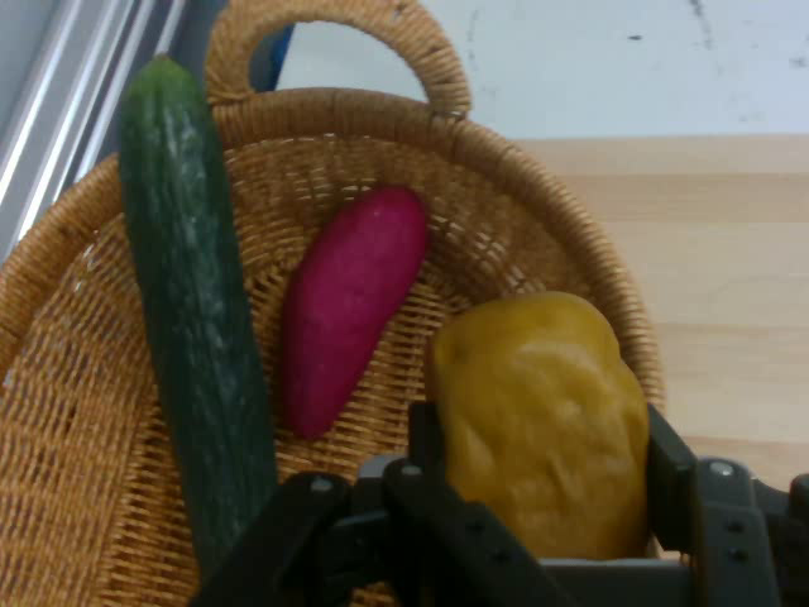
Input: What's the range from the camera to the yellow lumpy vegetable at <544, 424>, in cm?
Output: 15.1
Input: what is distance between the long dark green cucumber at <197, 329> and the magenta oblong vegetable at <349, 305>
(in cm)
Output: 6.1
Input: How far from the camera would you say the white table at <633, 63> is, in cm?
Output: 38.2
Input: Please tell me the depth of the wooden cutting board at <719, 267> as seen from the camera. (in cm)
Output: 33.5
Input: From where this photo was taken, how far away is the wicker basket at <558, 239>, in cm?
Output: 28.4
